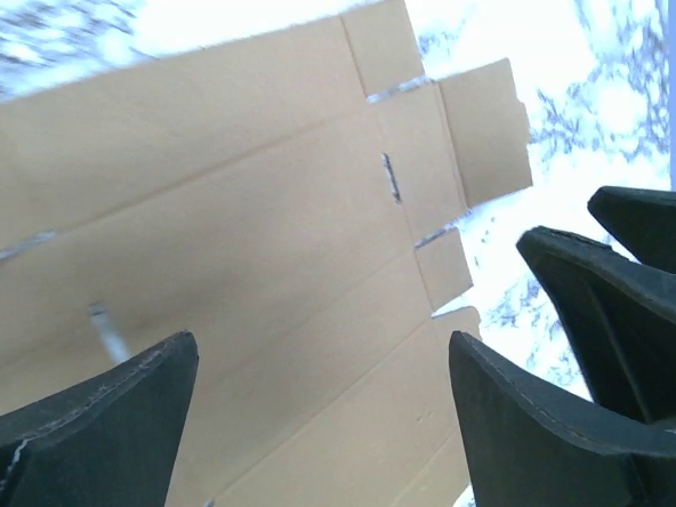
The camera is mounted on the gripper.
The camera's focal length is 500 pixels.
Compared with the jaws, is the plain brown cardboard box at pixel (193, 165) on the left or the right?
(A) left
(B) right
(A)
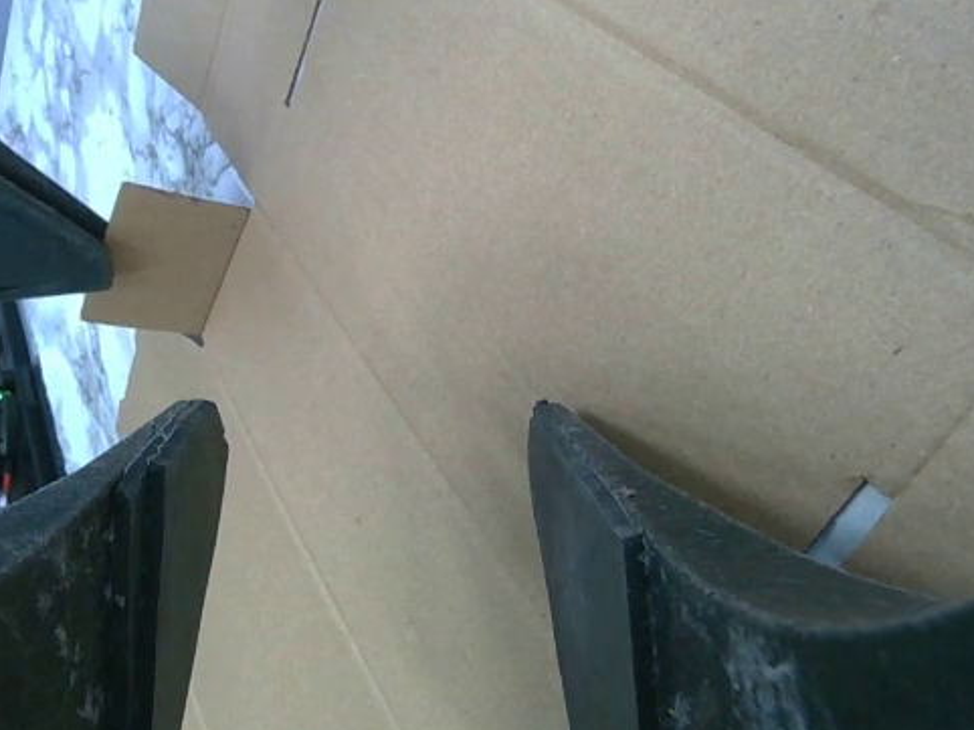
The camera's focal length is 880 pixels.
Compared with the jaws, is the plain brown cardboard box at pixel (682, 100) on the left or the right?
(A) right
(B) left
(A)
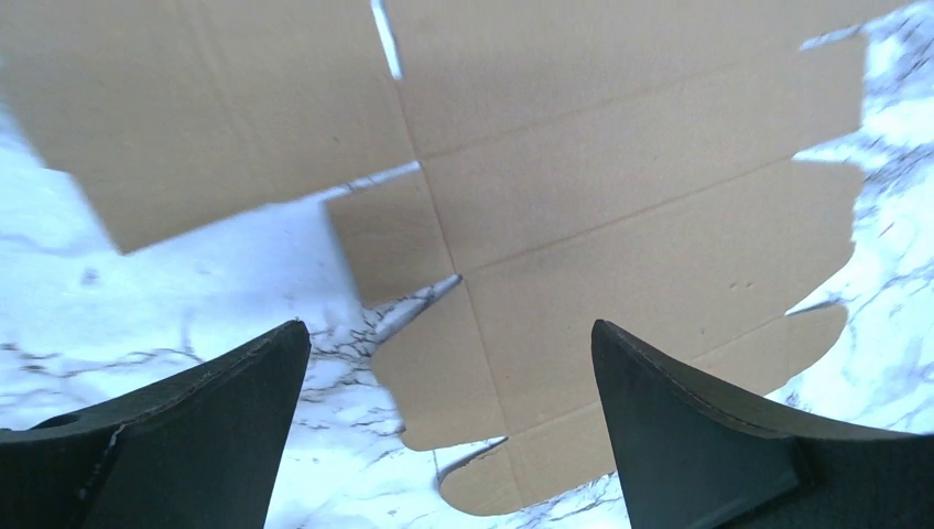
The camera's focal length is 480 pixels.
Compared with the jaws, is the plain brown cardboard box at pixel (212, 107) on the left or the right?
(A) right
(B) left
(B)
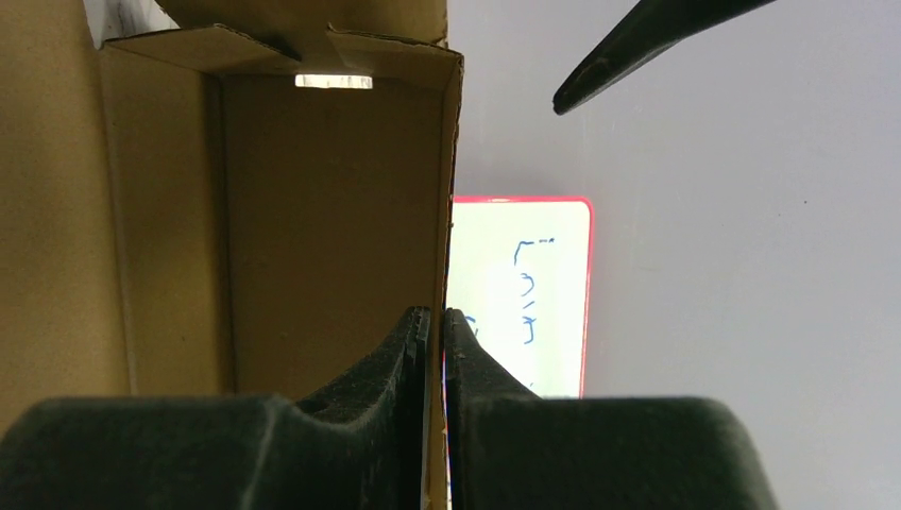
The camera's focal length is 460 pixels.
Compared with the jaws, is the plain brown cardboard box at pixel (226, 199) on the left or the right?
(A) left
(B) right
(A)
